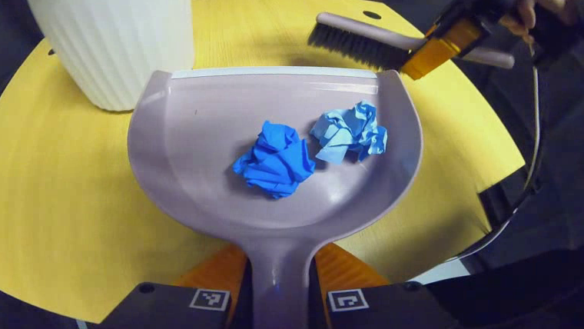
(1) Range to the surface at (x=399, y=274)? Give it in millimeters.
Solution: 221 millimeters
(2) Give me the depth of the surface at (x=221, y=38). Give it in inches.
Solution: 14.8 inches
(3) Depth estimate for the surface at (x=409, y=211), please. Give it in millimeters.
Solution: 258 millimeters
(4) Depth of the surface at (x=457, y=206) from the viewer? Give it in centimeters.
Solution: 26.9 centimeters
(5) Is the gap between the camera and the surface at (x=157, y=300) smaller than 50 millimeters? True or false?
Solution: false
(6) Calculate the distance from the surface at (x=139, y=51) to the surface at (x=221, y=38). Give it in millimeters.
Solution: 220 millimeters
